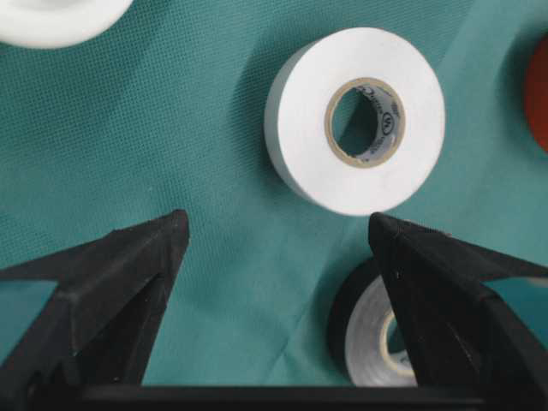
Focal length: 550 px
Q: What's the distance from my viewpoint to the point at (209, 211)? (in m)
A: 0.22 meters
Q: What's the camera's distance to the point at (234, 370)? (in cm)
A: 23 centimeters
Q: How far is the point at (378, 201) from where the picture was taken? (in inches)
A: 9 inches
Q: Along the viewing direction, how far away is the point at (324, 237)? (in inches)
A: 9 inches
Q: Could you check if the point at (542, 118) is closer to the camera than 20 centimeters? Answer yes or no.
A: No
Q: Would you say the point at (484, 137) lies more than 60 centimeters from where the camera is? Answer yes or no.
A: No
